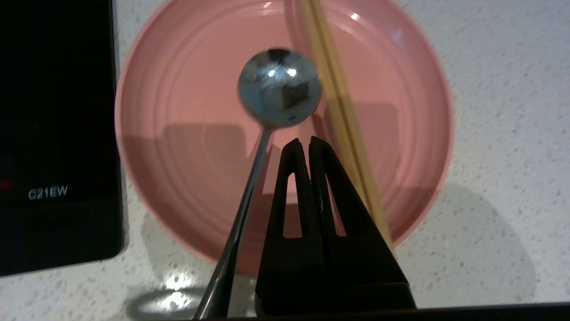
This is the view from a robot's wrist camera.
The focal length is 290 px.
Given the point at [427, 87] and the point at [248, 248], the farther one from the lens is the point at [427, 87].
Given the point at [173, 116] and the point at [421, 27], the farther one from the lens is the point at [421, 27].
Given the point at [533, 14] and the point at [137, 55], the farther one from the lens is the point at [533, 14].
The z-distance from the camera to the point at [223, 171] is one hundred ninety millimetres.
